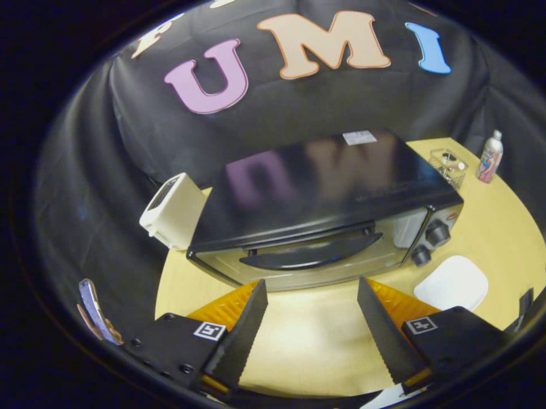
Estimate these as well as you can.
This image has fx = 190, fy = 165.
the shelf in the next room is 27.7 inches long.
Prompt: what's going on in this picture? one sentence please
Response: a two-jawed gripper is reaching toward a black appliance on a round wooden-looking table, with a dark cloth and big colourful letters behind it.

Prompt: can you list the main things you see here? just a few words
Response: toaster oven, white toaster, bottle, white dish, table, letters, gripper

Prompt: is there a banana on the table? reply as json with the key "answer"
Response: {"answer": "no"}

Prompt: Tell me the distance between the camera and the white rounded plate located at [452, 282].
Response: Roughly 17.7 cm from the viewpoint.

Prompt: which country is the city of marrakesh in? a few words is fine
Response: morocco, in north africa

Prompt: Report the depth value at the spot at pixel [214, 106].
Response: Looks like 52.9 cm.

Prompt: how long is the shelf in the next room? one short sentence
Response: the shelf in the next room is 27.7 inches long.

